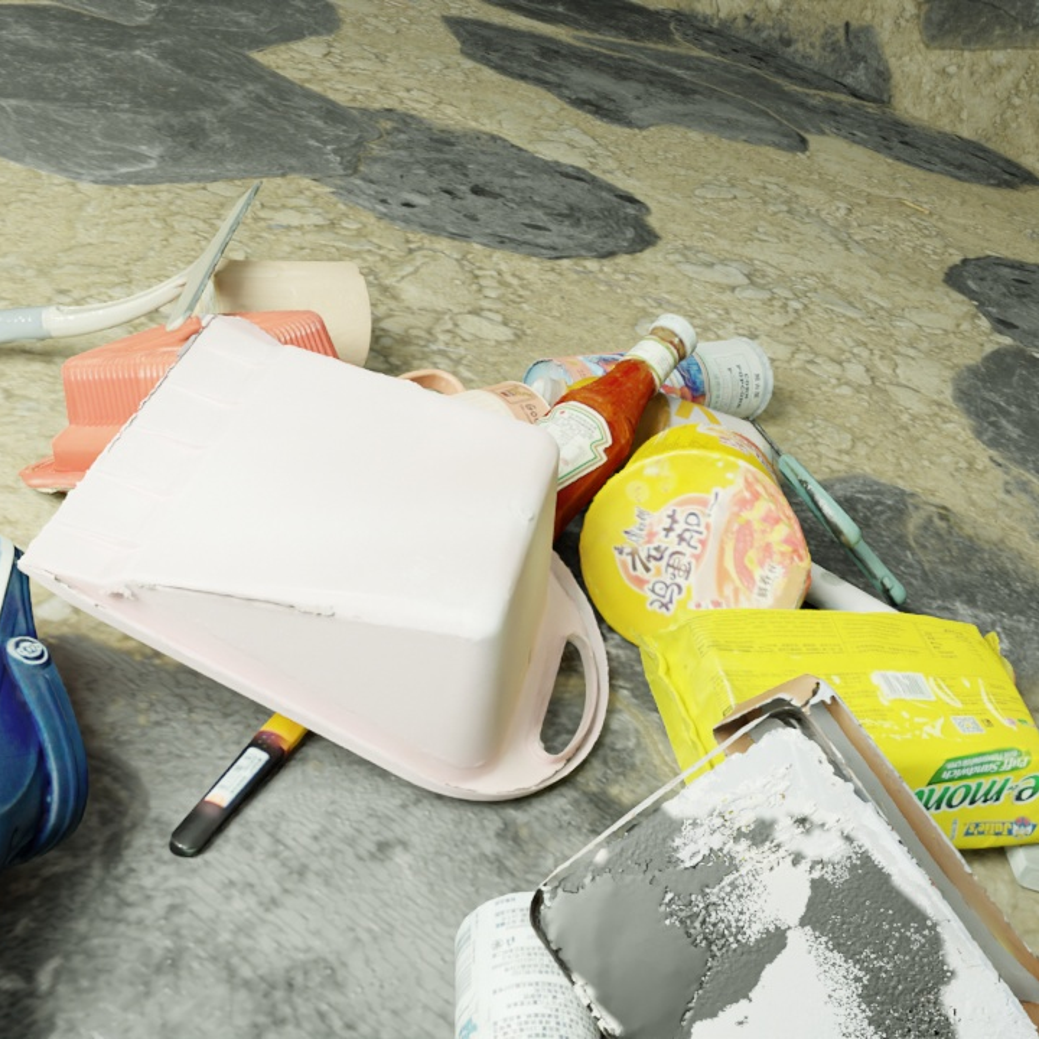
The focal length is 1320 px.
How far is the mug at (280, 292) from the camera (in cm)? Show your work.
Edge pixels: (217, 270), (372, 331)
Actual size across the line of sight ≈ 11.9 cm
Size in pixels = √((372 − 217)² + (331 − 270)²) = 167 px
Depth = focal length × actual size / size in pixels = 1320 × 11.9 / 167 = 94.1 cm
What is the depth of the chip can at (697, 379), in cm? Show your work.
Edge pixels: (522, 377), (773, 377)
Actual size across the line of sight ≈ 20.1 cm
Size in pixels = 773 − 522 = 251 px
Depth = focal length × actual size / size in pixels = 1320 × 20.1 / 251 = 105.7 cm
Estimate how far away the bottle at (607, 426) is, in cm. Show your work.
Edge pixels: (685, 319), (556, 537)
Actual size across the line of sight ≈ 16.6 cm
Size in pixels = √((685 − 556)² + (537 − 319)²) = 253 px
Depth = focal length × actual size / size in pixels = 1320 × 16.6 / 253 = 86.6 cm
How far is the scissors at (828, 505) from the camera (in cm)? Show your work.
Edge pixels: (753, 423), (905, 602)
Actual size across the line of sight ≈ 15.8 cm
Size in pixels = √((905 − 753)² + (602 − 423)²) = 235 px
Depth = focal length × actual size / size in pixels = 1320 × 15.8 / 235 = 88.7 cm
